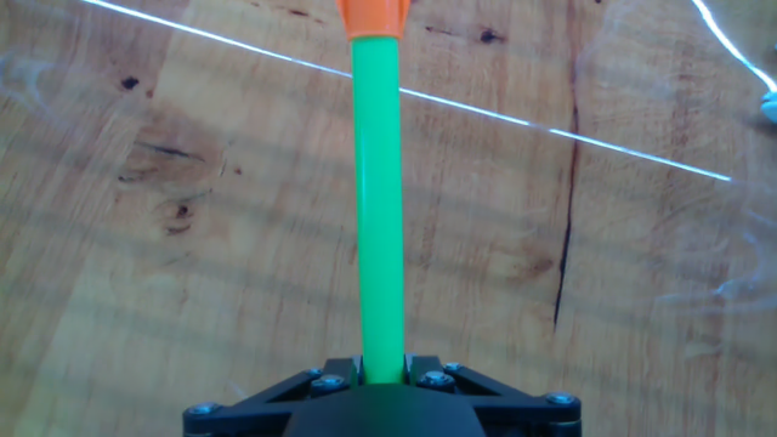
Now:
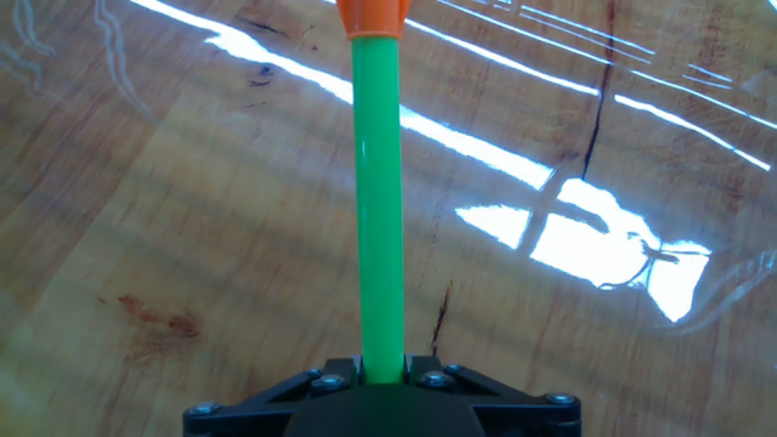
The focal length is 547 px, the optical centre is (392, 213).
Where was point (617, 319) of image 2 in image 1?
out of view
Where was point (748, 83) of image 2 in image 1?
[727, 143]
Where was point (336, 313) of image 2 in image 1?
out of view
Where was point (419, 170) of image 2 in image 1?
hidden
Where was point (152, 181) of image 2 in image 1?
[68, 382]
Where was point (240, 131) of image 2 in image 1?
[165, 298]
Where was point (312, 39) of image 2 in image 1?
[234, 159]
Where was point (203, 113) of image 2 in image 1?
[115, 281]
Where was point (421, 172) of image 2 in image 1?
hidden
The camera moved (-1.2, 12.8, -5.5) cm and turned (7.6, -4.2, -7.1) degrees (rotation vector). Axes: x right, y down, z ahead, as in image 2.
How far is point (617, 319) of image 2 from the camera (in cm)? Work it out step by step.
In image 1: out of view, so can't triangulate
Depth by eye ≈ 33.3 cm
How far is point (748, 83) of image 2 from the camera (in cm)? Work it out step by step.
In image 1: (727, 143)
Lens distortion: small
With the camera's turn undone = (727, 143) rotated by (-7.6, 4.2, 7.1) degrees = (785, 260)
Parallax in y = 260 - 83 = 177 px
Pixels from centre = 260 - 213 = 47 px
Depth = (focal length * move down - pixels from centre * move ahead) / parallax = (547 * 12.8 - 47 * (-5.5)) / 177 = (7001.6 - (-258.5)) / 177 = 7260.1 / 177 = 41.0 cm
